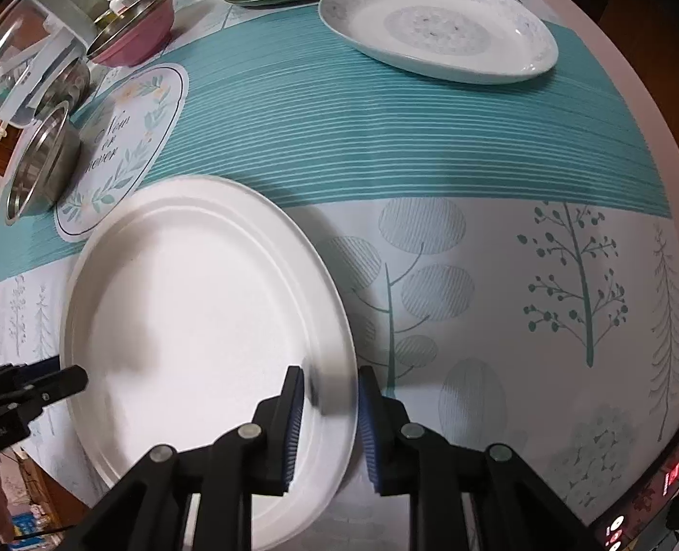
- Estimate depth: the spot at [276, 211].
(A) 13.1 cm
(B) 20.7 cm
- (A)
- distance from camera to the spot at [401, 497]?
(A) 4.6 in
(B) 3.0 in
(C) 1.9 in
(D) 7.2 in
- (A)
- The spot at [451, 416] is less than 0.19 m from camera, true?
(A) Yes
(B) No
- (A)
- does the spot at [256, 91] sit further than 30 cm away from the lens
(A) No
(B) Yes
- (A)
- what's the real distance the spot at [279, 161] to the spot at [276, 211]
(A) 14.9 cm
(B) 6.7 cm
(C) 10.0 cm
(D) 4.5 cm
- (D)
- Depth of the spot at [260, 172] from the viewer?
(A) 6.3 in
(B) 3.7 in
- (A)
